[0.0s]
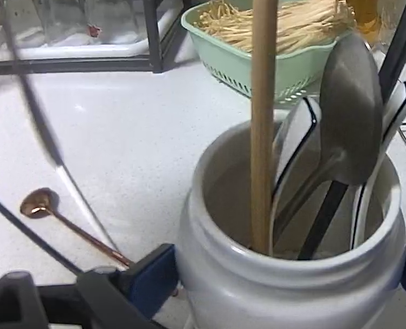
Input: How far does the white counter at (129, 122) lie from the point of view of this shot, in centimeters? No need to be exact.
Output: 36 cm
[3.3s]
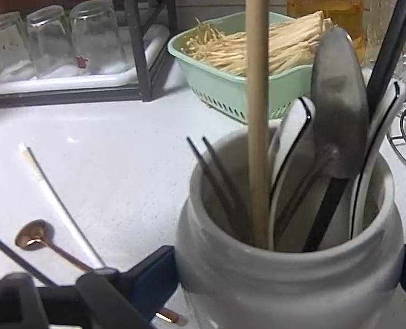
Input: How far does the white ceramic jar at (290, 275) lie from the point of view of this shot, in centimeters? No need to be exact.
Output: 10 cm
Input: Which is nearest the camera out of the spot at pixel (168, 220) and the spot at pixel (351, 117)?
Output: the spot at pixel (351, 117)
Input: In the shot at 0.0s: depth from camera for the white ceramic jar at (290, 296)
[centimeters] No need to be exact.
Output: 10 cm
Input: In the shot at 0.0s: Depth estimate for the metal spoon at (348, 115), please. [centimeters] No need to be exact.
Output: 11 cm
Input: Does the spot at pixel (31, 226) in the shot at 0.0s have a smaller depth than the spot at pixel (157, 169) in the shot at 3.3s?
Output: yep
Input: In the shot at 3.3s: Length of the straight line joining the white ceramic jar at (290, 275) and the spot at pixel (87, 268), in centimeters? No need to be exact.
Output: 20 cm
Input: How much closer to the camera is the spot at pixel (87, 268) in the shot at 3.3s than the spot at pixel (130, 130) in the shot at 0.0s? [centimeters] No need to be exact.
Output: 9 cm
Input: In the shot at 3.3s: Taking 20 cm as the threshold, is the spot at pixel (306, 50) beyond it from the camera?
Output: yep
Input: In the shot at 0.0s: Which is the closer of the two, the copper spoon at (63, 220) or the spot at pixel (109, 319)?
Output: the spot at pixel (109, 319)
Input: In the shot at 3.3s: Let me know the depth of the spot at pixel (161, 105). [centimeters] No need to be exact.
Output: 41 cm
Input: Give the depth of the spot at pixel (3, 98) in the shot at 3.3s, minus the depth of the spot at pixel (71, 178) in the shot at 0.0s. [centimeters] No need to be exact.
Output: 13 cm
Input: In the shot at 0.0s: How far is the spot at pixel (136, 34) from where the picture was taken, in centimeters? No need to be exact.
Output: 45 cm
